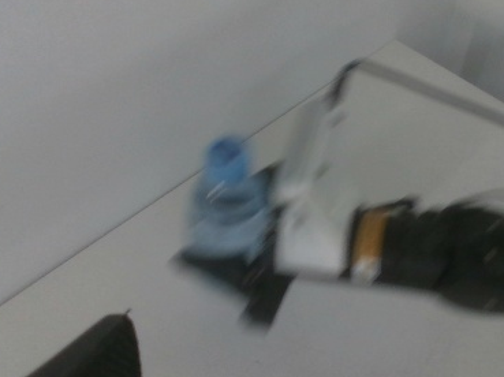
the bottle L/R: left
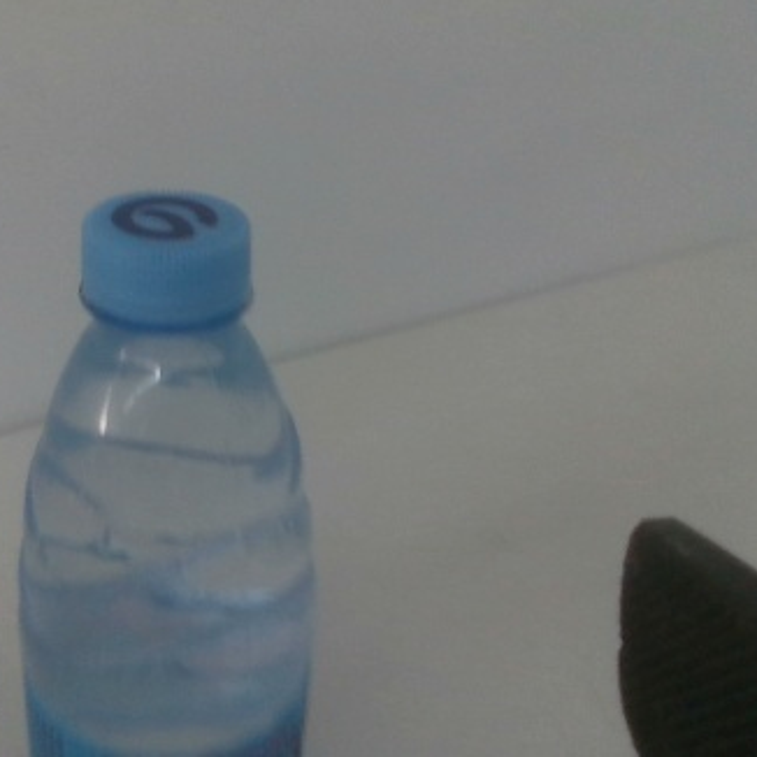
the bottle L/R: left
